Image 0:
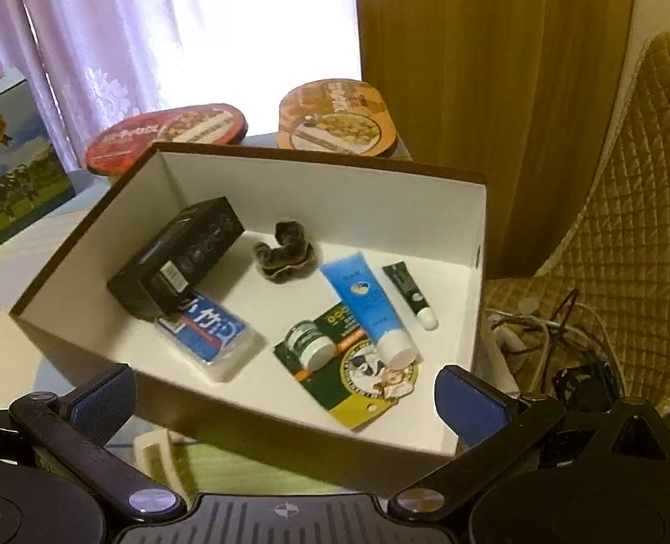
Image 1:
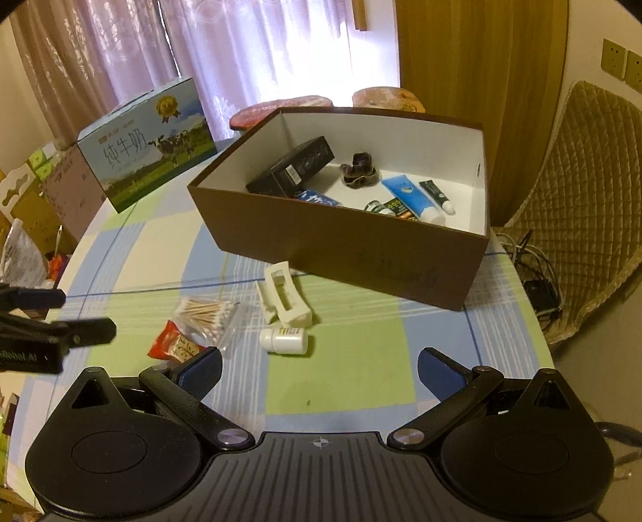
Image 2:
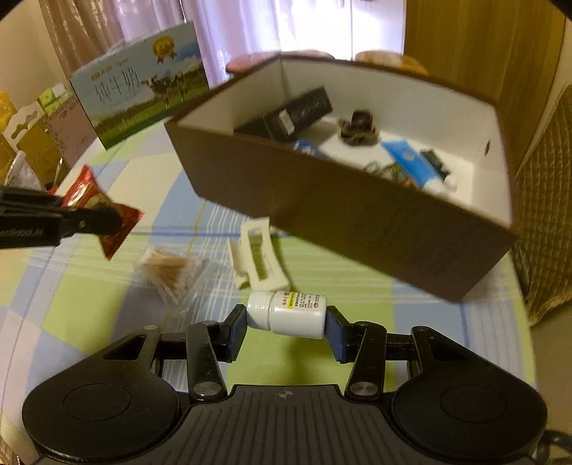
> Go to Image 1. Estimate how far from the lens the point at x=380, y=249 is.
Its depth is about 28.6 cm.
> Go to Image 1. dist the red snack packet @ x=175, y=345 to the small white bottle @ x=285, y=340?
12.8 cm or so.
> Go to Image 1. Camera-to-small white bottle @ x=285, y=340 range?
It's about 29.9 cm away.
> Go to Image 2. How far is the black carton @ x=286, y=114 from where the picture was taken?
Maybe 31.3 cm.
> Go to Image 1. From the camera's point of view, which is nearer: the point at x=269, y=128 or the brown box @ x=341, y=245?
The brown box @ x=341, y=245 is in front.
